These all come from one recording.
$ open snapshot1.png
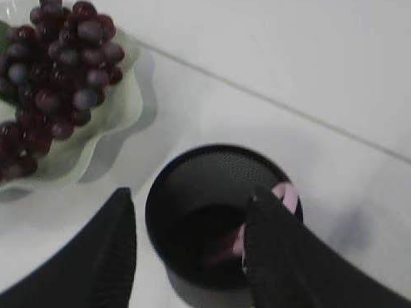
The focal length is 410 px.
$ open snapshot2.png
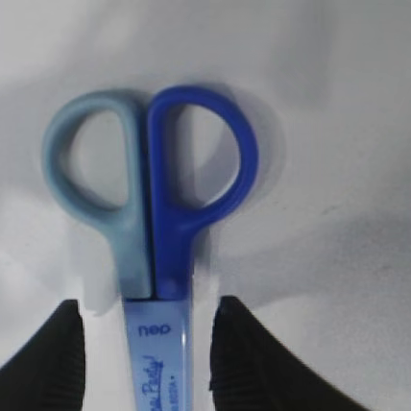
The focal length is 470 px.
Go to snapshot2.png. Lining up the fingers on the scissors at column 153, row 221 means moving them two millimetres right and twenty-three millimetres up.
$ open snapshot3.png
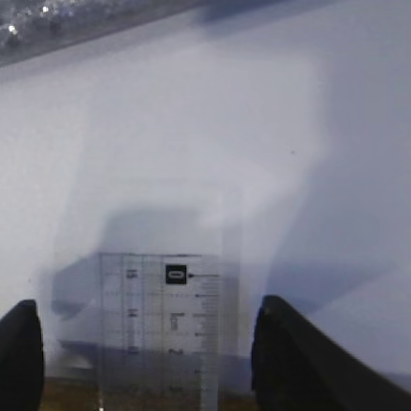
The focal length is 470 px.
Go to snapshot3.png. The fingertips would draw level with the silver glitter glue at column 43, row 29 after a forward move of fourteen millimetres.
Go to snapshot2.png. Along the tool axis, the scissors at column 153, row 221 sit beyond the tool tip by six millimetres.
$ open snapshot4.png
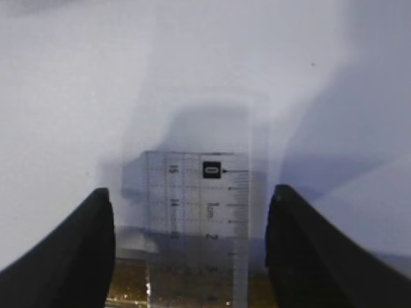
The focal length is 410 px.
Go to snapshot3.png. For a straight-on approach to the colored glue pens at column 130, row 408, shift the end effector four millimetres left and twenty-five millimetres down.
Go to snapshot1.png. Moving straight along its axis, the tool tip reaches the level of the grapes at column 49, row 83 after one hundred ninety millimetres.
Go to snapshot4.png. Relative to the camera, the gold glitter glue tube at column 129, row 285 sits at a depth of one hundred twenty-seven millimetres.
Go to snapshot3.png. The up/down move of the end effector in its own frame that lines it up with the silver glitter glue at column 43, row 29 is sixty-seven millimetres up.
